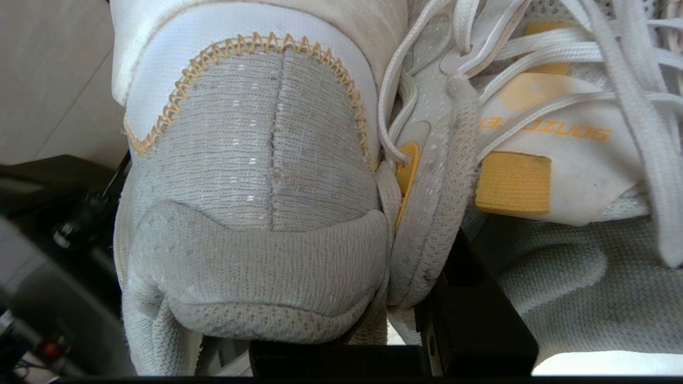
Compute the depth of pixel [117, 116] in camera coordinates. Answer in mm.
567mm
